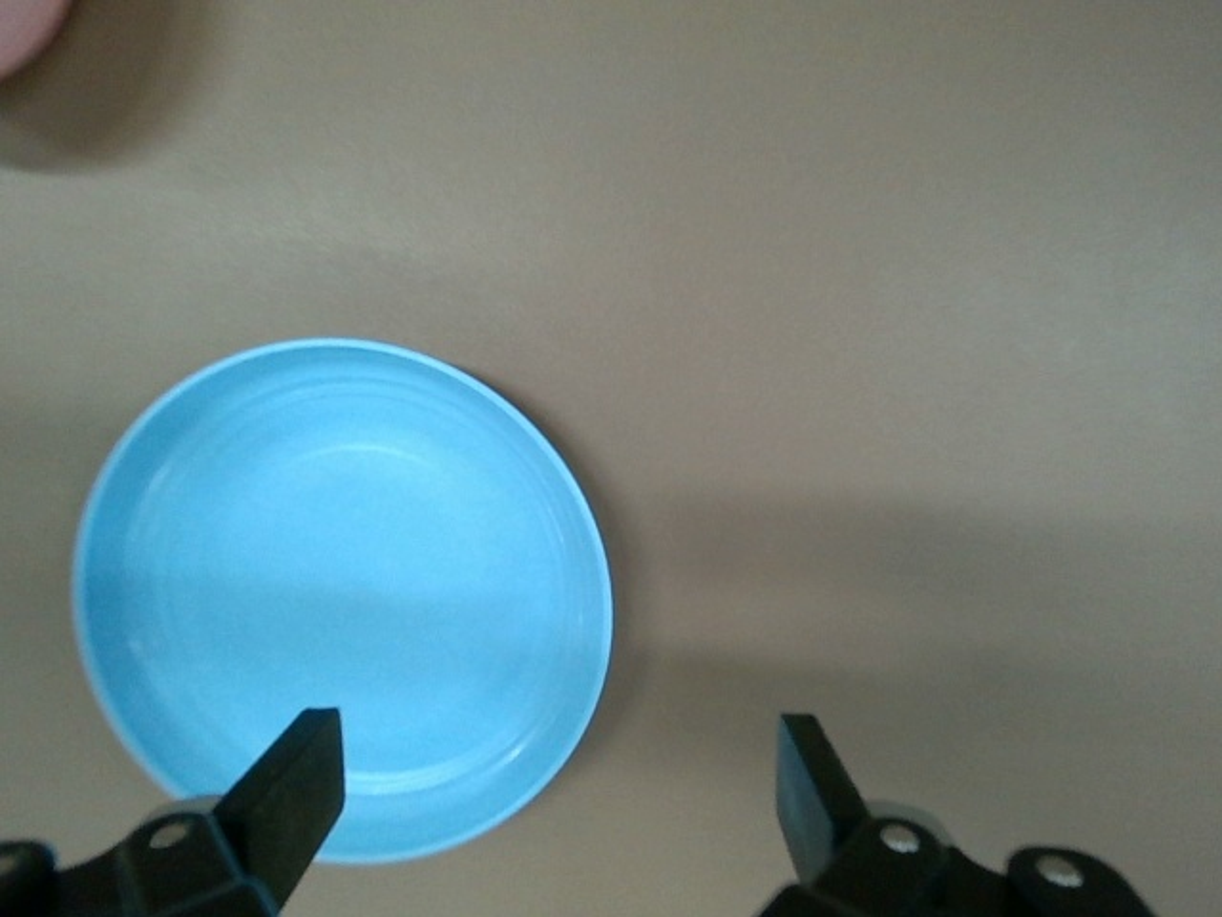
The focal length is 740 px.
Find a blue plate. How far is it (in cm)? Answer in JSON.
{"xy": [333, 524], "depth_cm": 28.5}
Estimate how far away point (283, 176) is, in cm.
27.4
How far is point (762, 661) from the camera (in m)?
0.294
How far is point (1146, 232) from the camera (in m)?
0.270
